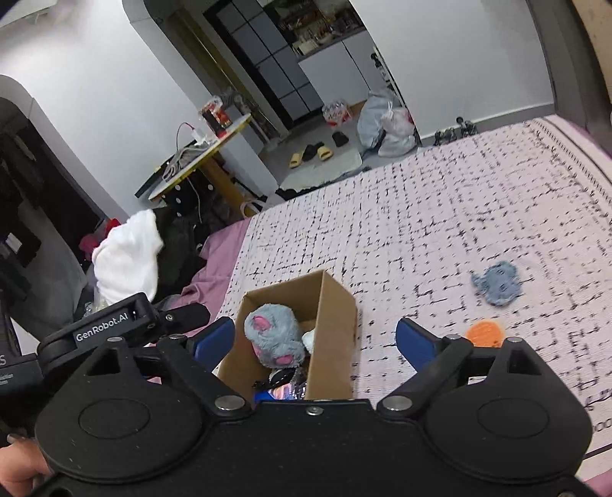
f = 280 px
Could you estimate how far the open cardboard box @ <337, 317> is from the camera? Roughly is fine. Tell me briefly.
The open cardboard box @ <337, 317> sits about 0.3 metres away.
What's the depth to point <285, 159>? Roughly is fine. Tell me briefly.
2.6 metres.
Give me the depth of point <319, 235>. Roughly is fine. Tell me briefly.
About 0.6 metres from the camera.
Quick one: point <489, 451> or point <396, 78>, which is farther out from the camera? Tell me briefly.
Point <396, 78>, by depth.
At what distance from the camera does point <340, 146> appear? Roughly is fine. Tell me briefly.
Somewhere near 2.1 metres.
